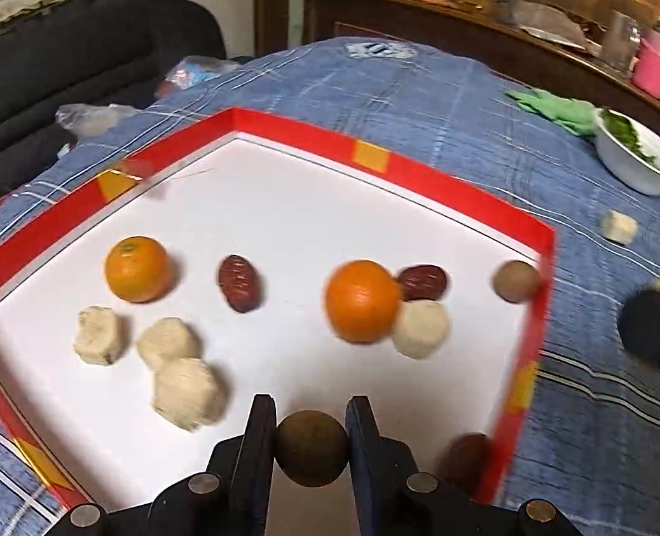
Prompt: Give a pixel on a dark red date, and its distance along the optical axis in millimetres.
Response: (240, 282), 174 mm

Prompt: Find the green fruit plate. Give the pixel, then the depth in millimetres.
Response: no green fruit plate in view

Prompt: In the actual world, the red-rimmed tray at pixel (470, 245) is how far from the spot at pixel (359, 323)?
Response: approximately 119 mm

